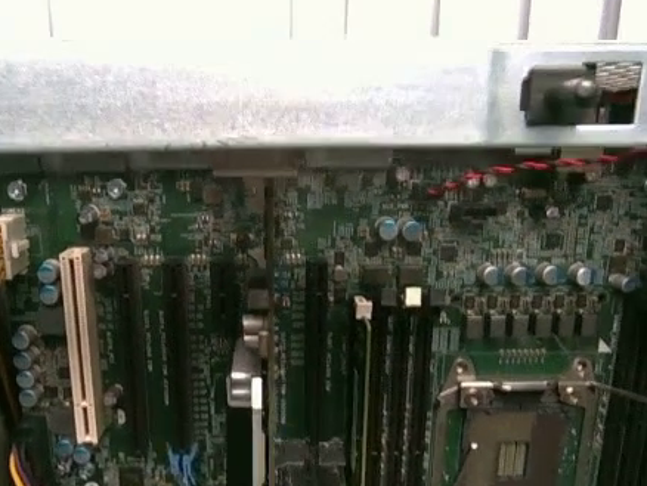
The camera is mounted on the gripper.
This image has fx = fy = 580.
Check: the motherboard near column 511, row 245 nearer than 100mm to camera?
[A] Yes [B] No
B
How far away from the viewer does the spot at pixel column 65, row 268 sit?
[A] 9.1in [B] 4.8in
A
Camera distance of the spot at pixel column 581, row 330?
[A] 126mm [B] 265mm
B
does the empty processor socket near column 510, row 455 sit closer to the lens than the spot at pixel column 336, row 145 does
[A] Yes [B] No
B
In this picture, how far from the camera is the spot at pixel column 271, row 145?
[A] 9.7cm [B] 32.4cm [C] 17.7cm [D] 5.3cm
A
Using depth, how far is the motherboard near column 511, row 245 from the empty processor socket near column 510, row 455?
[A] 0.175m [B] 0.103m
B
